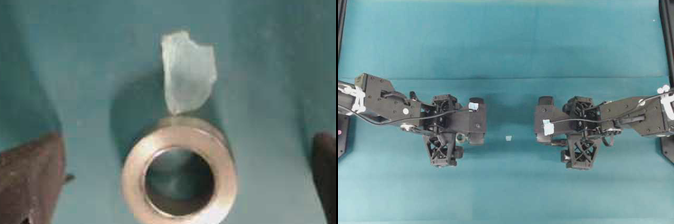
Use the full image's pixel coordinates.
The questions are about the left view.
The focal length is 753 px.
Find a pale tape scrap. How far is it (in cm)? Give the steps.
Position in the image: (187, 71)
Opposite edges: (186, 30), (192, 110)
Apparent span = sqrt((192 - 186)**2 + (110 - 30)**2) = 80 px
True span ~ 1.7 cm
Distance from the camera = focal length * true span / apparent span = 753 * 1.7 / 80 = 16.0 cm
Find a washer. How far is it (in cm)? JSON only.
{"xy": [180, 174], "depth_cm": 16.4}
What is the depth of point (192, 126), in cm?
15.5
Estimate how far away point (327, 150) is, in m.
0.156
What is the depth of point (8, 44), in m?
0.155
